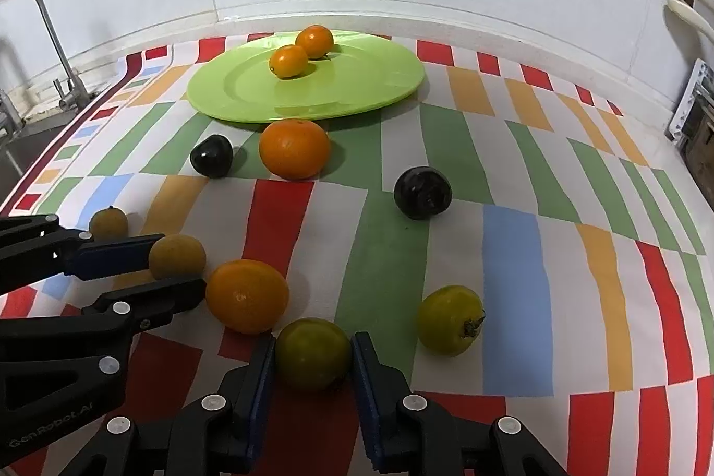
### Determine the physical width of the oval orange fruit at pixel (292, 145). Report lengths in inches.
It's about 1.6 inches across.

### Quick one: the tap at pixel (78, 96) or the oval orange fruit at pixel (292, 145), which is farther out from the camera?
The farther one is the tap.

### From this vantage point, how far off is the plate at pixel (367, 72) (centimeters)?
About 26.4 centimeters.

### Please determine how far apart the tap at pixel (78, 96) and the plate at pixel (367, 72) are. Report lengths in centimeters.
Best guess: 41.8 centimeters.

